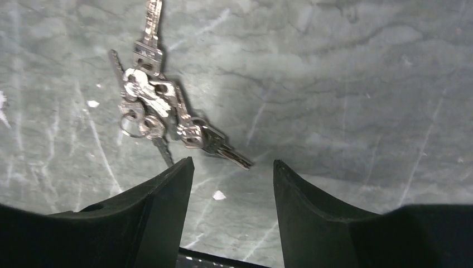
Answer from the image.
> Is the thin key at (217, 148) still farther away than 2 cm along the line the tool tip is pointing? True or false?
False
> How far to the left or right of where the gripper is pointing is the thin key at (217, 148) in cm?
1 cm left
